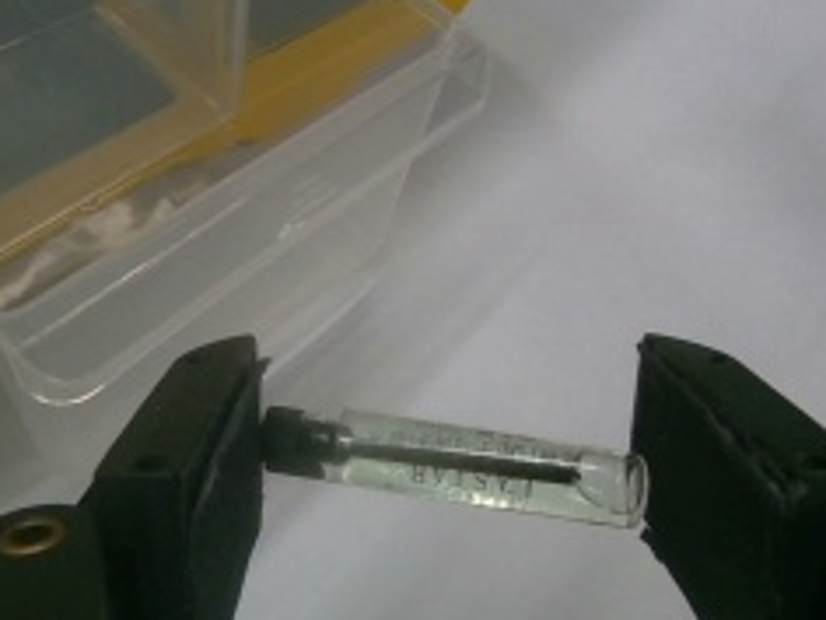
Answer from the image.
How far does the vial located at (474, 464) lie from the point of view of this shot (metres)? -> Roughly 0.087 m
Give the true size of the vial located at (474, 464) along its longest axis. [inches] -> Roughly 1.7 in
